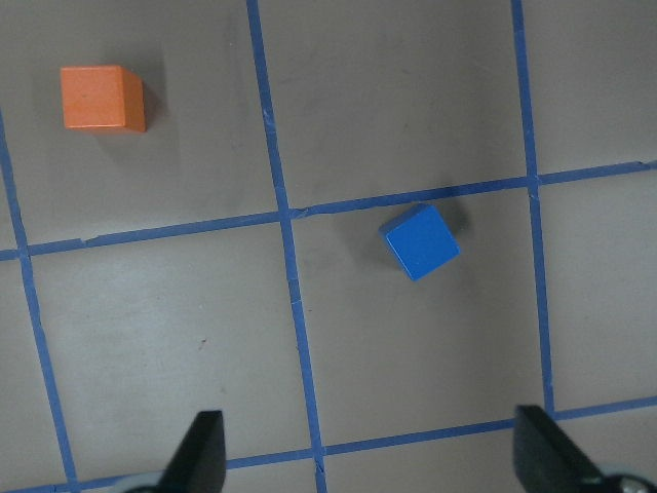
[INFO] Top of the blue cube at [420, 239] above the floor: 2.1 in
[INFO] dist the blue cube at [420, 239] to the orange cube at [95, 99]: 11.3 in
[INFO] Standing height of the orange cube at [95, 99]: 2.0 in
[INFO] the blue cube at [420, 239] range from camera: 15.9 in
